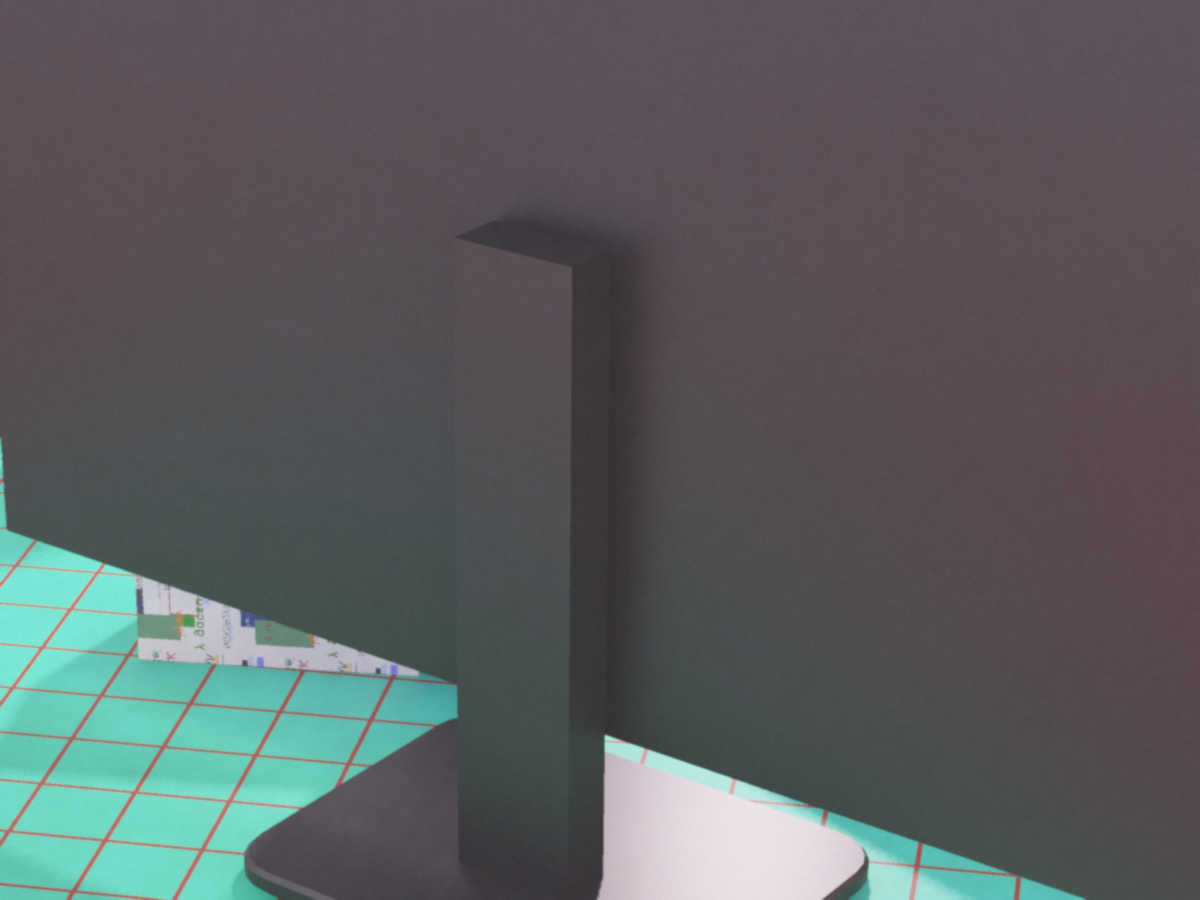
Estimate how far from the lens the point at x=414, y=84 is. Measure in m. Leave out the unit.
1.25

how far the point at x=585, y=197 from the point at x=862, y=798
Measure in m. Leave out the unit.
0.25

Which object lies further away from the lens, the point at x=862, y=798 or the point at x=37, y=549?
point at x=37, y=549

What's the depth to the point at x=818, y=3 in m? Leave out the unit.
1.13

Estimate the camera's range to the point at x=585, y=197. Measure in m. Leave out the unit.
1.22

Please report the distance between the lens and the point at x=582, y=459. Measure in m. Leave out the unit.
1.24

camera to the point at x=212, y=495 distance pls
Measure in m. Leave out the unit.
1.39

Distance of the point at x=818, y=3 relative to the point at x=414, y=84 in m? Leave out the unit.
0.19

